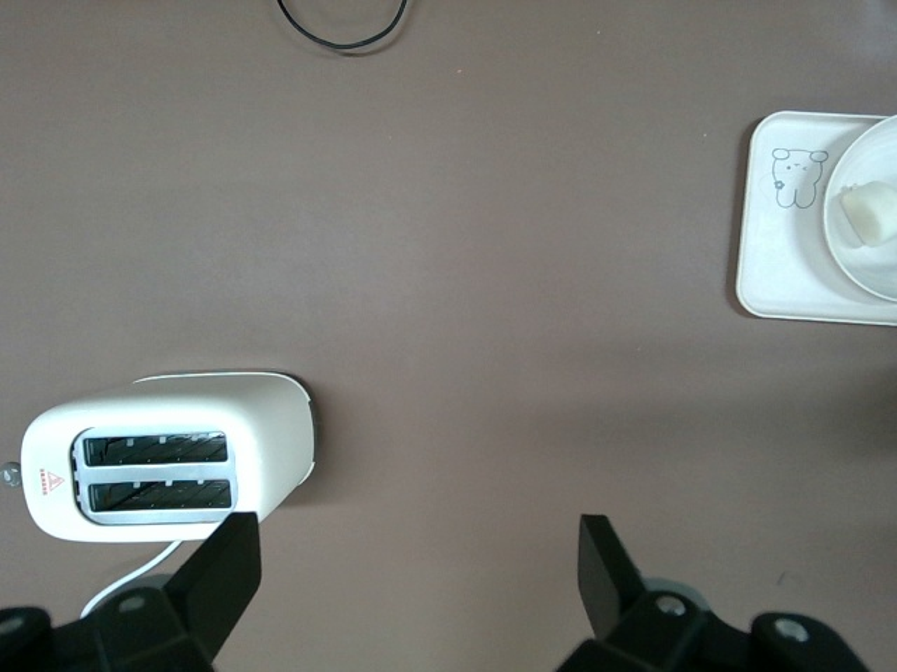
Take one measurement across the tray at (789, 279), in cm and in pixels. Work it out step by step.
Actual span ≈ 22.2 cm
Edges: (815, 320), (825, 114)
Span in the image = √((825 - 815)² + (320 - 114)²) = 206 px
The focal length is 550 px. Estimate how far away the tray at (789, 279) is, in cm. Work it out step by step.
Distance = focal length × actual span / span in the image = 550 × 22.2 / 206 = 59.3 cm
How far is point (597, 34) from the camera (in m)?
0.585
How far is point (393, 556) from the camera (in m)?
0.639
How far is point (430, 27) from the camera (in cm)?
58.9
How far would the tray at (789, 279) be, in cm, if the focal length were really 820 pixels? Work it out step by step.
Distance = focal length × actual span / span in the image = 820 × 22.2 / 206 = 88.4 cm
